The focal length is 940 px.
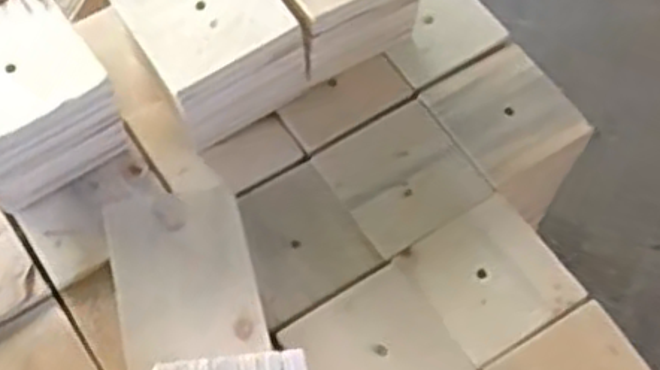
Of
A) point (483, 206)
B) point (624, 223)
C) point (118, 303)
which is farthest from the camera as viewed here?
point (624, 223)

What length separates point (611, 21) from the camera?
3.396 ft

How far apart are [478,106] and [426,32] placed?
7.2 cm

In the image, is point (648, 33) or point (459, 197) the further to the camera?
point (648, 33)

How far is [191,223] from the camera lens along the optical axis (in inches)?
22.87

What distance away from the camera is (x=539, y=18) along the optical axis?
1029 millimetres

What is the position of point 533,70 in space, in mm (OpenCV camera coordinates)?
(146, -82, 671)

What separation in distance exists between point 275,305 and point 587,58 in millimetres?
573

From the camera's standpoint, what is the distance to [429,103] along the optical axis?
65.6cm

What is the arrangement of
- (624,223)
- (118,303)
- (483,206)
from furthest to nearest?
(624,223) → (483,206) → (118,303)

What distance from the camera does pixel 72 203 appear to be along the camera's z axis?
603mm

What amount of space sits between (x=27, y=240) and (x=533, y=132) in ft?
1.126

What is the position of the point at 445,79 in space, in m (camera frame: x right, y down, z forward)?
(0.082, -0.075, 0.666)

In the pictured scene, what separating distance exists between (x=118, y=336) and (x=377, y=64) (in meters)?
0.261

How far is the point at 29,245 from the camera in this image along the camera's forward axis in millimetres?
585

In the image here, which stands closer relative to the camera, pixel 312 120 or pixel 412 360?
pixel 412 360

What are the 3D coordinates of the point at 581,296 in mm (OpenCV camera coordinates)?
(159, 70, 589)

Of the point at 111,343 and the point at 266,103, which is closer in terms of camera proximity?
the point at 111,343

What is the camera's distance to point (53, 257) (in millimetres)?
582

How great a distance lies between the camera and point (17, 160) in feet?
1.815

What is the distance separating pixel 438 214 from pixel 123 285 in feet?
0.677

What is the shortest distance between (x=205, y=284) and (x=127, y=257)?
0.051 meters

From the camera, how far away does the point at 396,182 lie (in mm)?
627
